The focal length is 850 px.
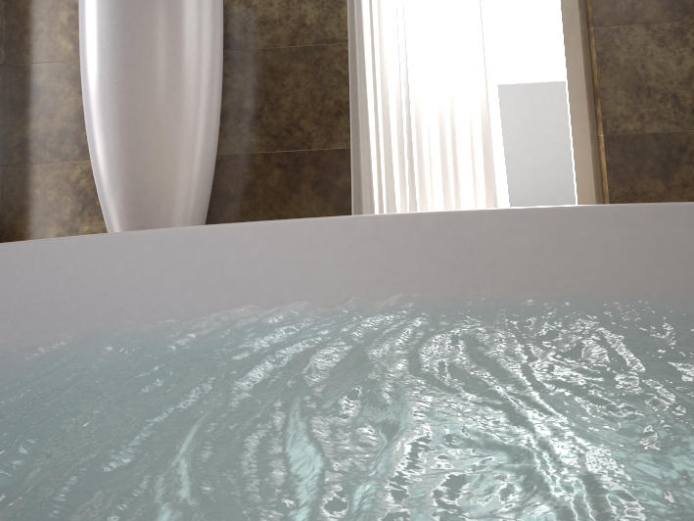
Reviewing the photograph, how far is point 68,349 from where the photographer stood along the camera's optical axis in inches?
44.0

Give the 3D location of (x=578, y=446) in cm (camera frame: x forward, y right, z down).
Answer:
(66, 17, 13)

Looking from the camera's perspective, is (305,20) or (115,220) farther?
(305,20)

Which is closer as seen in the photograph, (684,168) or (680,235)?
(680,235)

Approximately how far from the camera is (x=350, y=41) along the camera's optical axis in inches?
109

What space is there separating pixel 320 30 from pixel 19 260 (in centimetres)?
180

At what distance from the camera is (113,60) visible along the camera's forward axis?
248cm

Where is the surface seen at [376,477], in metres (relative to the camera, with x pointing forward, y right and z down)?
(0.62, 0.02, 0.14)

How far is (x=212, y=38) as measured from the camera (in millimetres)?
2592

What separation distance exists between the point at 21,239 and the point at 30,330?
6.53ft

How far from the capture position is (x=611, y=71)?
8.87 ft

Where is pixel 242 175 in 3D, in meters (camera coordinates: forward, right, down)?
(2.91, -0.36, -0.28)

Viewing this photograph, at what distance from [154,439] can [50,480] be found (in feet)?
0.38

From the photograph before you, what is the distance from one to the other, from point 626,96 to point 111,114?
1.63 meters

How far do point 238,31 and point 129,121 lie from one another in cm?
58

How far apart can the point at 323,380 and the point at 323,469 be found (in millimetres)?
285

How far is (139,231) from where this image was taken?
1.35 meters

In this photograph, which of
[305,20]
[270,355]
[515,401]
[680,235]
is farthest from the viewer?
[305,20]

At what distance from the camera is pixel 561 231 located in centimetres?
143

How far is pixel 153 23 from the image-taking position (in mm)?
2456

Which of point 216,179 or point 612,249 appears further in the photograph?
point 216,179

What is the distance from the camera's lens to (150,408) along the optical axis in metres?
0.81

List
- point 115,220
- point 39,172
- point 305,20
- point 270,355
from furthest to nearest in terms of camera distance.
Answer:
1. point 39,172
2. point 305,20
3. point 115,220
4. point 270,355
